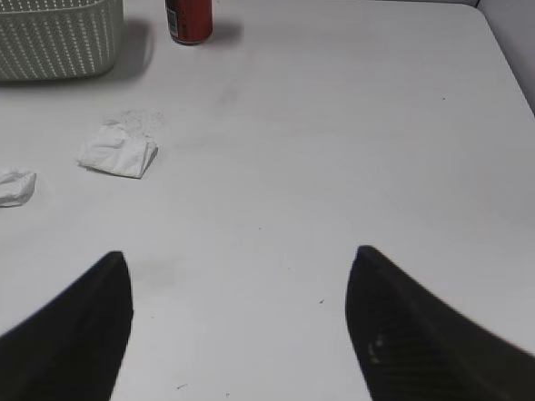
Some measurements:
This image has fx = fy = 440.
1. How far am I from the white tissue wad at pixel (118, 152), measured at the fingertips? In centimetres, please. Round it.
Around 33 centimetres
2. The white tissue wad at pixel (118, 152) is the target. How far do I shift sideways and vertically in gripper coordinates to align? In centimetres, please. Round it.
Left by 11 centimetres; down by 7 centimetres
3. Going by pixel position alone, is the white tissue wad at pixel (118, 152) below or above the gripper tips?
Above
